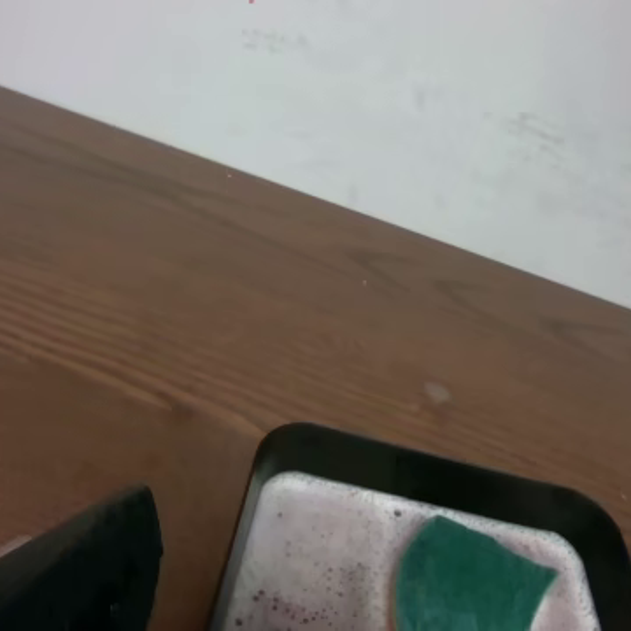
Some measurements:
How far apart are the fingertips and the green sponge? Use millimeters. No need to be exact. -> About 176 millimeters straight-line.
